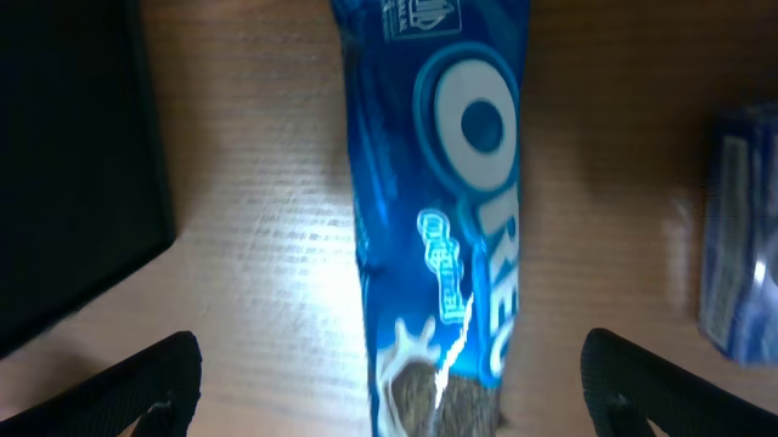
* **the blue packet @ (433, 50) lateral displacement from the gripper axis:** 0.01 metres to the right
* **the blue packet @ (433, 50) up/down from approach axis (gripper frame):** 0.07 metres up
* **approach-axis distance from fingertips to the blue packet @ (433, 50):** 0.02 metres
